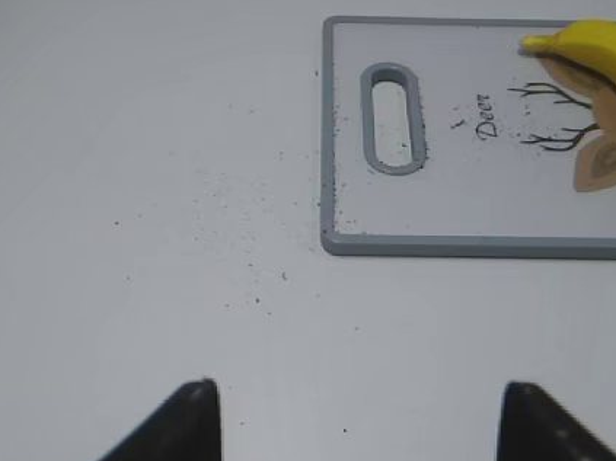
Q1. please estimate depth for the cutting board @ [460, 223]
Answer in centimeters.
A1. The depth is 42.1 cm.

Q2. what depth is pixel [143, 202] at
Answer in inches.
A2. Roughly 17.5 in.

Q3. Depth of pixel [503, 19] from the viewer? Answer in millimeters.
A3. Looks like 548 mm.

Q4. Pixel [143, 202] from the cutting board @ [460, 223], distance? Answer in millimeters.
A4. They're about 193 mm apart.

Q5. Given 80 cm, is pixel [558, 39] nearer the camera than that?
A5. yes

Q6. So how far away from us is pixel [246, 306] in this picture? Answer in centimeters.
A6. About 39.3 cm.

